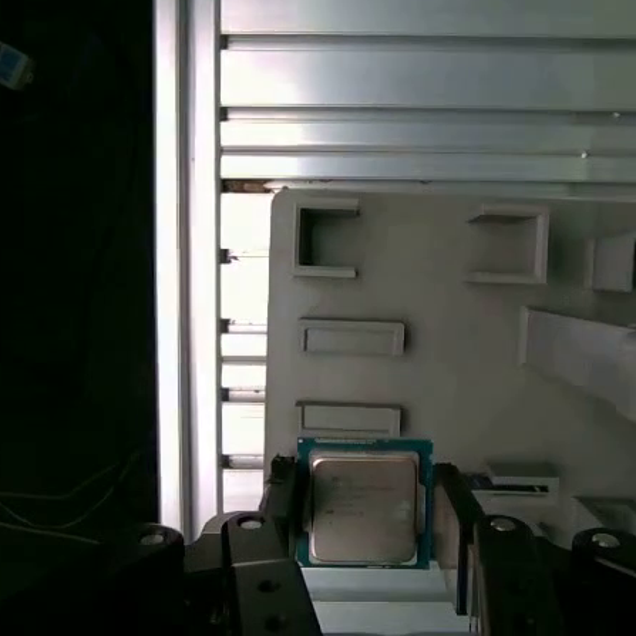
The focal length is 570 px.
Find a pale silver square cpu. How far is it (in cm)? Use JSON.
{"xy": [366, 494], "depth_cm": 15.5}
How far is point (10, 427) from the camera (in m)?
1.180
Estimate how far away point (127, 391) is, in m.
1.174
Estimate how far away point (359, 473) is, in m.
0.155
